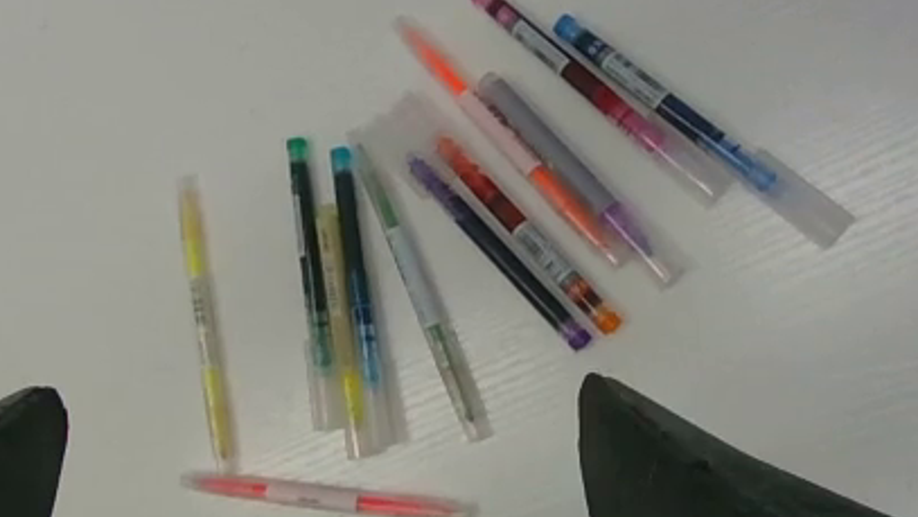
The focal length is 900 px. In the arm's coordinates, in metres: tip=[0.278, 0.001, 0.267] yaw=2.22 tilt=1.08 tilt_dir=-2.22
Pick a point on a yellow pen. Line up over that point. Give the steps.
Yellow pen: pixel (192, 224)
Where the gripper would land: (613, 403)
Error right in the picture ≈ -0.202 m
Error up in the picture ≈ 0.094 m
Picture right, in the arm's axes = (cos(yaw), sin(yaw)) = (cos(2.22), sin(2.22)) = (-0.605, 0.797)
Picture up, in the arm's axes = (-sin(yaw), cos(yaw)) = (-0.797, -0.605)
Move = error right × picture right + error up × picture up = -0.202 × (-0.605, 0.797) + 0.094 × (-0.797, -0.605) = (0.047, -0.218) m
Target = tip + move = (0.278, 0.001) + (0.047, -0.218) = (0.325, -0.217) m
Length of the move = √(0.047² + (-0.218)²) = 0.223 m
Lined up before moving (within 0.02 m)? 0.223 ≥ 0.02, so no
